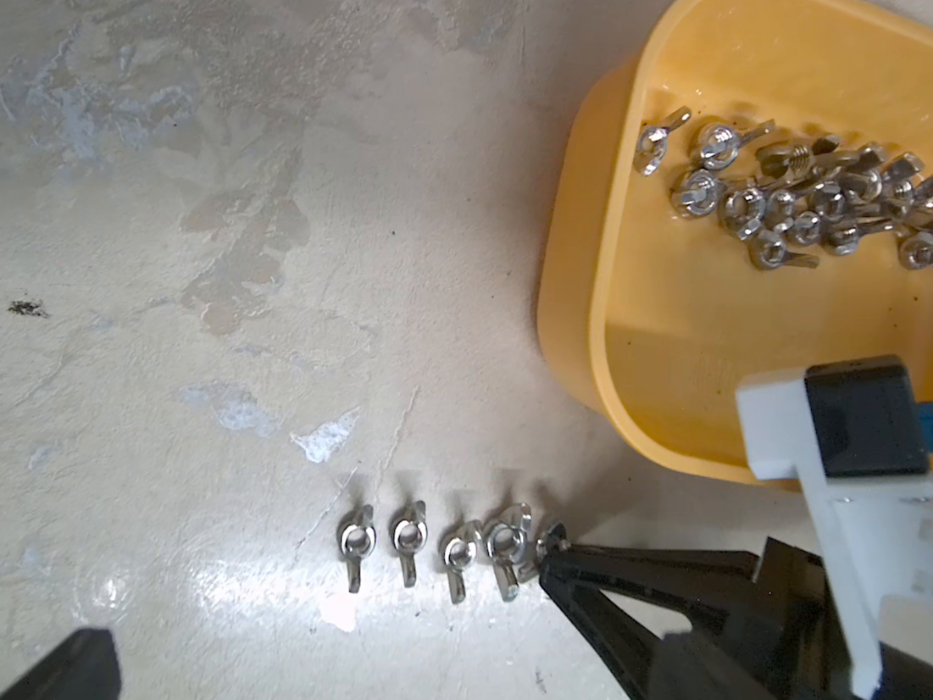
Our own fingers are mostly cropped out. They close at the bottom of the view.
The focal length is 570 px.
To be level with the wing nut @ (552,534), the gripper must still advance 0.133 metres.
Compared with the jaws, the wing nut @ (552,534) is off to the right.
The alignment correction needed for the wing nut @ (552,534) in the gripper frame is 0.073 metres right and 0.106 metres down.
